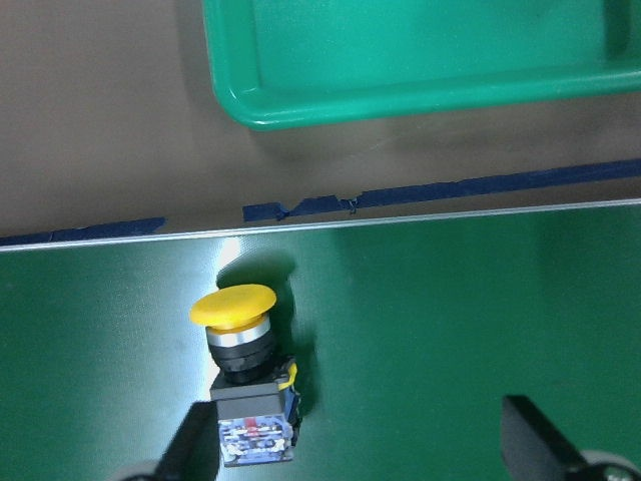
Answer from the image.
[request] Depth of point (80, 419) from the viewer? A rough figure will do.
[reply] About 24 centimetres
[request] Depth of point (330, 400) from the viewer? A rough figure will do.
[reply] About 23 centimetres
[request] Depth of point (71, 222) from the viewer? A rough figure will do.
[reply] About 30 centimetres
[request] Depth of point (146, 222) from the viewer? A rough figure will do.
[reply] About 30 centimetres
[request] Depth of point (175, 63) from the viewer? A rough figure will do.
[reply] About 28 centimetres
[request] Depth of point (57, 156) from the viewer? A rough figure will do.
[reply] About 30 centimetres
